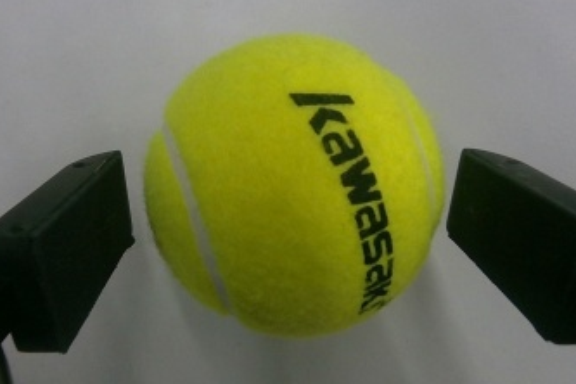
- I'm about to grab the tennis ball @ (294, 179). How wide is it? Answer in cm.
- Just about 5.6 cm.
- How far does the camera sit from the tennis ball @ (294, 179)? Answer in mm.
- It's about 59 mm away.
